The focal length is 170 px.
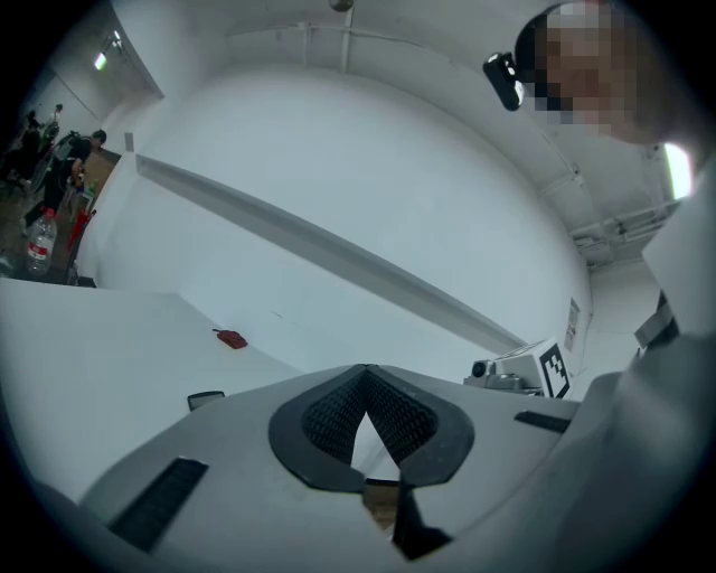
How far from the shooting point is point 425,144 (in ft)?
2.849

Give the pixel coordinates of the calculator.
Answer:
(206, 400)

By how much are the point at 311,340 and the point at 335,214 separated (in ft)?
2.096

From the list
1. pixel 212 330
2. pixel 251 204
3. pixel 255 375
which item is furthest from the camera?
pixel 251 204

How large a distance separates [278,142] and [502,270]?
154.0 cm

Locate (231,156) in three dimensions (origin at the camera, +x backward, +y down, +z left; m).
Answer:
(-0.684, -0.730, 0.738)

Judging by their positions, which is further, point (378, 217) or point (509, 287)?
point (509, 287)

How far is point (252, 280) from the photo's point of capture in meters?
0.808

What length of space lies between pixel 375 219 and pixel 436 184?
0.467m

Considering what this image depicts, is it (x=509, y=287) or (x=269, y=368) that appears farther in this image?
(x=509, y=287)

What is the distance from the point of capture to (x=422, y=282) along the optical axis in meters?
0.787

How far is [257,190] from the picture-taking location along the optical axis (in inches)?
27.47

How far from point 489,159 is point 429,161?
667 millimetres

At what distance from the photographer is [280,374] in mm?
675

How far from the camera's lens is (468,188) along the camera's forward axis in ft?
2.898

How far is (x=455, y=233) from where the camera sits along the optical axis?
834mm

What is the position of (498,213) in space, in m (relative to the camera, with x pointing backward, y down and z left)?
(-0.913, -0.481, -0.939)

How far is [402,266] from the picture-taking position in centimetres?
77.1
